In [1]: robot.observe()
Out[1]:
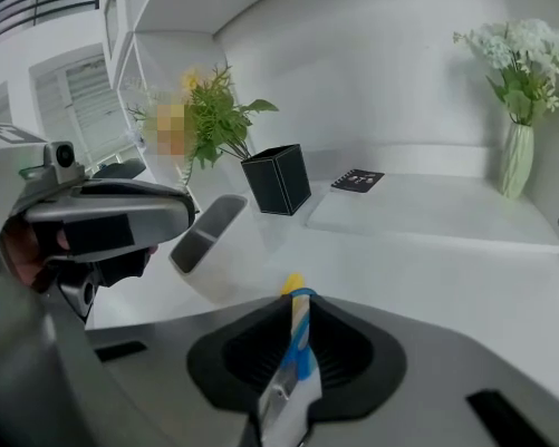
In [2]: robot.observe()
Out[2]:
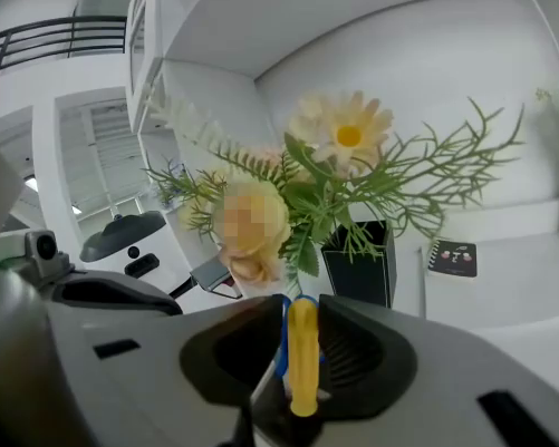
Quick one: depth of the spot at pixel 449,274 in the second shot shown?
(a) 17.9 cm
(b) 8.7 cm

(a) 17.9 cm

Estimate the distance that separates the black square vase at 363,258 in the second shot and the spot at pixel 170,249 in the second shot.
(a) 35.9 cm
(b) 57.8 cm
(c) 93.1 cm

(c) 93.1 cm

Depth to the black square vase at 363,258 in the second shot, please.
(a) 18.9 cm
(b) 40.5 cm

(a) 18.9 cm

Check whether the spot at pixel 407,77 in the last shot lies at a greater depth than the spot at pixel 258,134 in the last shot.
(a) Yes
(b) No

(b) No

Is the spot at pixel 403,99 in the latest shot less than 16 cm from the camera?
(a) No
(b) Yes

(a) No

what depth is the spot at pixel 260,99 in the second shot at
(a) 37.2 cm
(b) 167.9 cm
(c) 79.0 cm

(a) 37.2 cm

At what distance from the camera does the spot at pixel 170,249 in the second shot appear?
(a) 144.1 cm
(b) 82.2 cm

(b) 82.2 cm

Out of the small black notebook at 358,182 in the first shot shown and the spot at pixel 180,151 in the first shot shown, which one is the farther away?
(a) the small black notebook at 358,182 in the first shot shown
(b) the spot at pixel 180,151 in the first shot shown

(a) the small black notebook at 358,182 in the first shot shown

